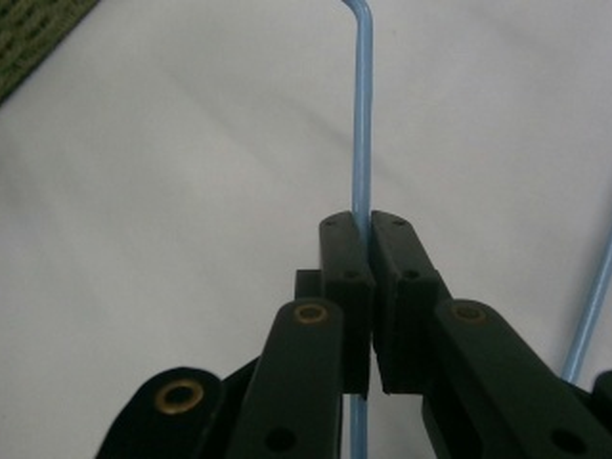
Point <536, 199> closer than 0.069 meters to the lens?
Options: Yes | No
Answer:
No
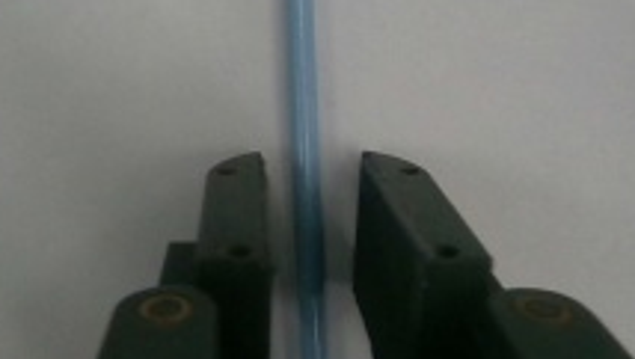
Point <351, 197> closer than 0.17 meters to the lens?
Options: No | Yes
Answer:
Yes
